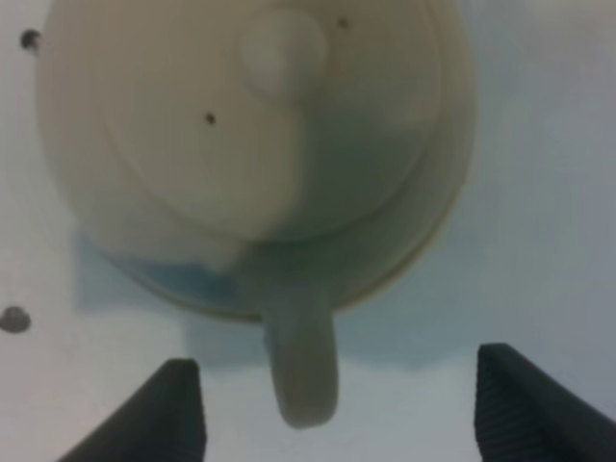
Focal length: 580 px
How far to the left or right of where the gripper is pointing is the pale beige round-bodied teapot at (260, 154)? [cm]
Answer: 1.4 cm left.
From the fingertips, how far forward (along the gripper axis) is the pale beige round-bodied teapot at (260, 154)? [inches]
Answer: 2.1 in more.
